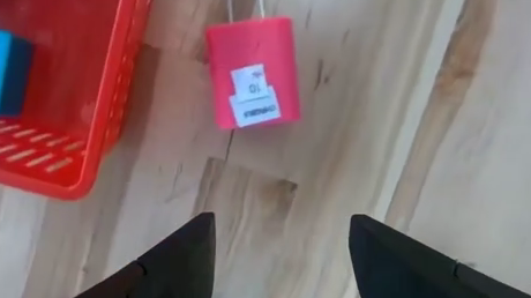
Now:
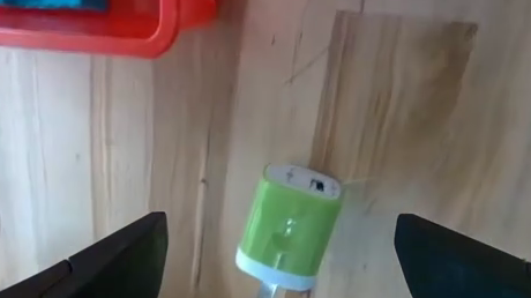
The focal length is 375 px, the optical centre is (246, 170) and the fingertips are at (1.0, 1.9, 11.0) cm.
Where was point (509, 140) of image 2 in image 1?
[312, 262]
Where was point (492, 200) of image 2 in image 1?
out of view
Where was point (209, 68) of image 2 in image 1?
[105, 178]
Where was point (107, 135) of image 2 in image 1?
out of view
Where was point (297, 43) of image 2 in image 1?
[177, 173]
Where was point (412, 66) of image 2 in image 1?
[256, 204]
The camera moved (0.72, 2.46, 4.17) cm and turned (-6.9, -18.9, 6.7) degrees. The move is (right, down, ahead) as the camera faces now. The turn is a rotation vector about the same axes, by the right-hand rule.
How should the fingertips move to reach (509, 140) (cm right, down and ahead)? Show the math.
In image 1: (312, 262)
Lens distortion: small
Without the rotation = (312, 262) rotated by (6.9, 18.9, -6.7) degrees = (459, 207)
Shift in y = 207 - 140 = 67 px
Pixels from centre = 207 - 170 = 37 px
Depth = (focal length * move down - pixels from centre * move ahead) / shift = (375 * 2.46 - 37 * 4.17) / 67 = (922.5 - 154.29) / 67 = 768.21 / 67 = 11.5 cm
Right of the camera = (x - centre x) * depth / focal length = (509 - 246) * 11.5 / 375 = 8.1 cm
Down from the camera = (y - centre y) * depth / focal length = (140 - 170) * 11.5 / 375 = -0.9 cm
Offset = (right, down, depth) - fingertips = (8.1, -0.9, 11.5) - (1.0, 1.9, 11.0) = (7.1, -2.8, 0.5) cm
Between the fingers? no
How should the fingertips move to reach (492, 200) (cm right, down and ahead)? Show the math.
In image 1: out of view, so can't triangulate
Estimated depth: about 12.1 cm
Right of the camera = (x - centre x) * depth / focal length = (492 - 246) * 12.1 / 375 = 7.9 cm
Down from the camera = (y - centre y) * depth / focal length = (200 - 170) * 12.1 / 375 = 1.0 cm
Offset = (right, down, depth) - fingertips = (7.9, 1.0, 12.1) - (1.0, 1.9, 11.0) = (6.9, -0.9, 1.1) cm
Between the fingers? no
